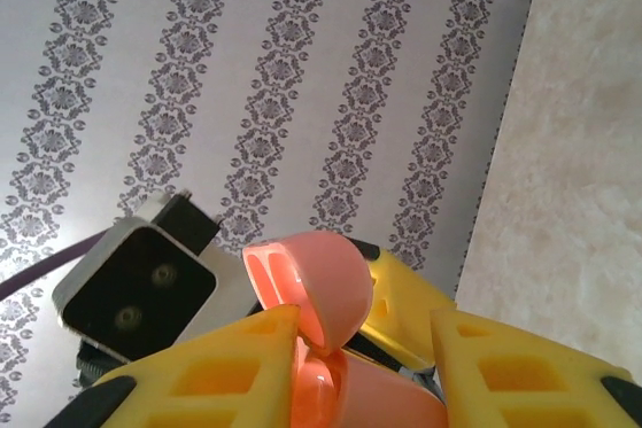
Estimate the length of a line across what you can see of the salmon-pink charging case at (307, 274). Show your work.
Actual size ≈ 2.6 cm
Edges: (269, 241), (362, 323)
Apparent size = √((362 - 269)² + (323 - 241)²) = 124 px
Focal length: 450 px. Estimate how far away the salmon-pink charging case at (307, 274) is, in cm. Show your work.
Depth = focal length · actual size / apparent size = 450 · 2.6 / 124 = 9.4 cm
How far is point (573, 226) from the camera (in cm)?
48.5
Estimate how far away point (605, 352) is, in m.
0.40
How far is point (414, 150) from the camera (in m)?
0.73
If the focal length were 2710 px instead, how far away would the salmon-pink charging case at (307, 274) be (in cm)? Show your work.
Depth = focal length · actual size / apparent size = 2710 · 2.6 / 124 = 56.8 cm
